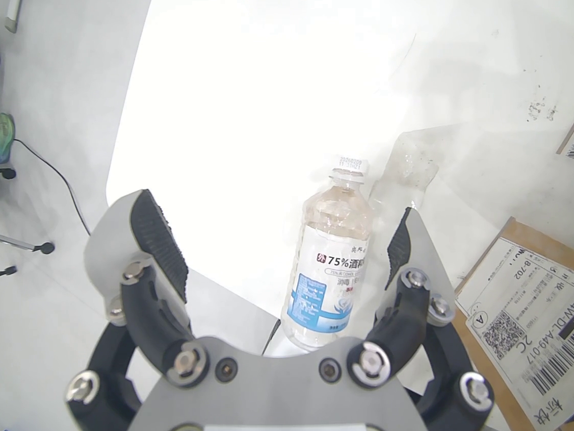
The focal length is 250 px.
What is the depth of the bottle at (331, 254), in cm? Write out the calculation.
True size ≈ 5.8 cm
Edges: (297, 247), (364, 261)
Apparent size = √((364 - 297)² + (261 - 247)²) = 68 px
Distance = focal length × true size / apparent size = 250 × 5.8 / 68 = 21.3 cm
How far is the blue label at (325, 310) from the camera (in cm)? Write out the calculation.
True size ≈ 5.6 cm
Edges: (291, 295), (348, 320)
Apparent size = √((348 - 291)² + (320 - 295)²) = 62 px
Distance = focal length × true size / apparent size = 250 × 5.6 / 62 = 22.6 cm
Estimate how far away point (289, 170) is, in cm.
26.0
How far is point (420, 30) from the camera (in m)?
0.207
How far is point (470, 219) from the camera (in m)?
0.226
